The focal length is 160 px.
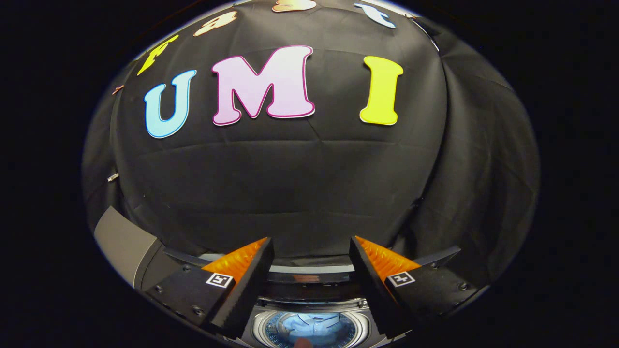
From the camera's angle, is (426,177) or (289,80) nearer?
(289,80)

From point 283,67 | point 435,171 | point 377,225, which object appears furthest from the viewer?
point 377,225

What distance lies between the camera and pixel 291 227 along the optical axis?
641mm

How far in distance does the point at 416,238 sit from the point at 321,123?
0.72 metres

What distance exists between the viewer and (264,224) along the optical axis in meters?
0.62

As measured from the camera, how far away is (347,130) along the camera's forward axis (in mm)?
465

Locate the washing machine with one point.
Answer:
(309, 309)

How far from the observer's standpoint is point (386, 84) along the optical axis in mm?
385

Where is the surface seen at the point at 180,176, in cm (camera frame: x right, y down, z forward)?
(-57.7, 0.2, 48.5)

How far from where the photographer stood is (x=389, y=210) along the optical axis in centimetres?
63.1

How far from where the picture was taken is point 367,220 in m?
0.65

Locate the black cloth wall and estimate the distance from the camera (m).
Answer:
(290,183), 0.548 m

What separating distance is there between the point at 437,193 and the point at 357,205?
1.185ft

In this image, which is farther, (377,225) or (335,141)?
(377,225)

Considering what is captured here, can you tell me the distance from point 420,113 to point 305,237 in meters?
0.78

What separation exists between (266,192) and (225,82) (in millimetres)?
479

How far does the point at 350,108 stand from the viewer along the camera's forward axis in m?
0.43

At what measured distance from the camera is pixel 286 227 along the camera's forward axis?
63.9 centimetres

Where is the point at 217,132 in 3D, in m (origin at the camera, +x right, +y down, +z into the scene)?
(-0.329, -0.170, 0.435)
